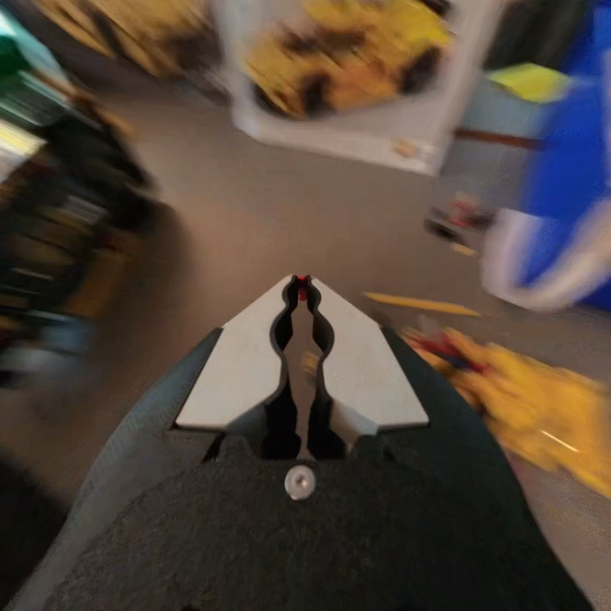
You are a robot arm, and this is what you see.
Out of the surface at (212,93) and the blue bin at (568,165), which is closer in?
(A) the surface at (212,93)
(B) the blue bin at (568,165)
B
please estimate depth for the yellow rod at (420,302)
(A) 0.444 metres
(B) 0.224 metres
B
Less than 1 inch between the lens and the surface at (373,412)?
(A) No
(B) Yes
A
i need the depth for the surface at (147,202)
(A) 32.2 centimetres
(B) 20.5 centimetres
A
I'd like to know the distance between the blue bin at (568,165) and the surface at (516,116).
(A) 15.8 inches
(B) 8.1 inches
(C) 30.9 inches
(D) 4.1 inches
B
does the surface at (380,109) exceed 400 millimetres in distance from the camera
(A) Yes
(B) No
B
